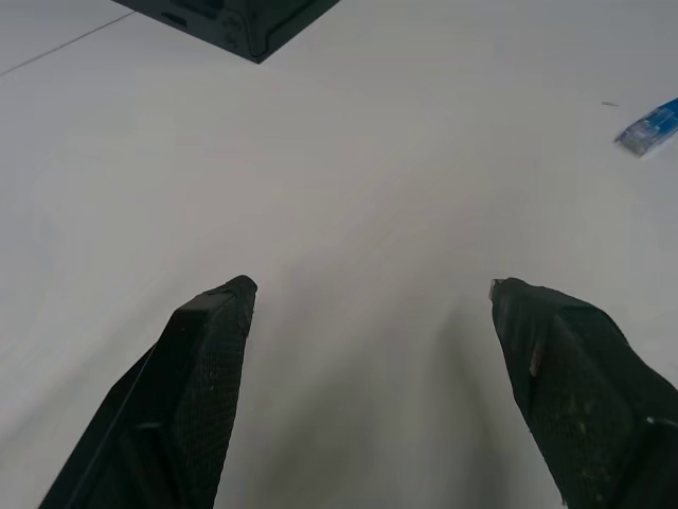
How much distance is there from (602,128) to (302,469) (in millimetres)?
175

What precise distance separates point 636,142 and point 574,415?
0.482ft

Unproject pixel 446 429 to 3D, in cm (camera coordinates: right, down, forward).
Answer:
(2.8, 4.5, 10.7)

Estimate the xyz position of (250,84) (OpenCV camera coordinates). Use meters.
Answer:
(-0.041, -0.079, 0.190)

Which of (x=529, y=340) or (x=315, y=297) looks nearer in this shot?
(x=529, y=340)

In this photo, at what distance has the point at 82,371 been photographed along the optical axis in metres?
0.118

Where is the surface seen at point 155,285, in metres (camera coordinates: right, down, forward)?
(-0.058, 0.009, 0.130)

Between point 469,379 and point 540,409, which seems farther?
point 469,379

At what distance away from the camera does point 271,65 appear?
19.7cm

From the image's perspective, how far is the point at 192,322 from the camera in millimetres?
73

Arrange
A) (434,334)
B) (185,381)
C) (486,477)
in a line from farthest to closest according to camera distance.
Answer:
(434,334) > (486,477) > (185,381)

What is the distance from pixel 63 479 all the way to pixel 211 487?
0.082ft

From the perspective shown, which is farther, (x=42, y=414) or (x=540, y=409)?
(x=42, y=414)

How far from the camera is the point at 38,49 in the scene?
210mm

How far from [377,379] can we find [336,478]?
0.089ft

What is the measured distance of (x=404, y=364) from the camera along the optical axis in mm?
117

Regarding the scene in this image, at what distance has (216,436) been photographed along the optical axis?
7.4 cm

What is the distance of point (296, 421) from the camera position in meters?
0.106

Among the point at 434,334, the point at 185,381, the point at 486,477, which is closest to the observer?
the point at 185,381

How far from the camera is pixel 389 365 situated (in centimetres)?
11.7

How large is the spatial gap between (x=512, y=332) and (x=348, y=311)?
0.164 ft

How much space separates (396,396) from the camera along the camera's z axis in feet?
0.370

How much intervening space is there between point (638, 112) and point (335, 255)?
0.151 m
